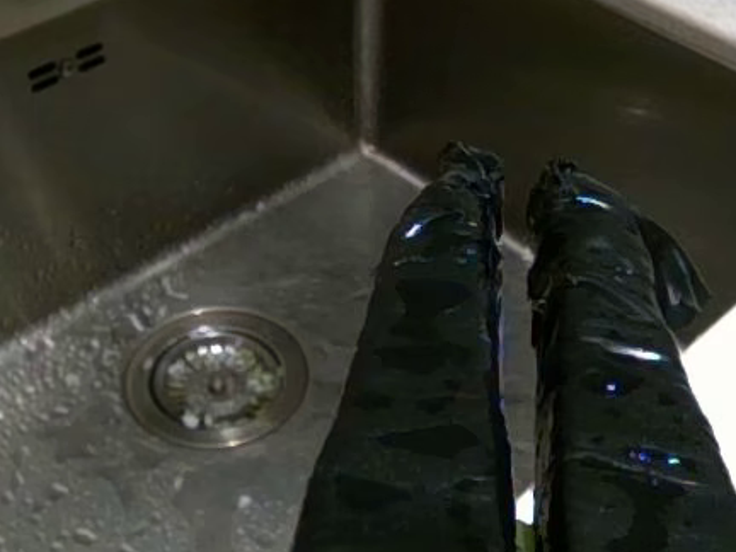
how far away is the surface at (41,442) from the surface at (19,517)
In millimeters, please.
The distance is about 53 mm.
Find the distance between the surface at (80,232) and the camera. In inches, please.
The depth is 27.8 in.
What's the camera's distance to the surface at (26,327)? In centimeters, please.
Its depth is about 70.9 cm.
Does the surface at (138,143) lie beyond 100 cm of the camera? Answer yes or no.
no
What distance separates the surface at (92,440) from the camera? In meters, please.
I'd estimate 0.660 m.
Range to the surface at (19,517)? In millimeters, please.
Roughly 616 mm.
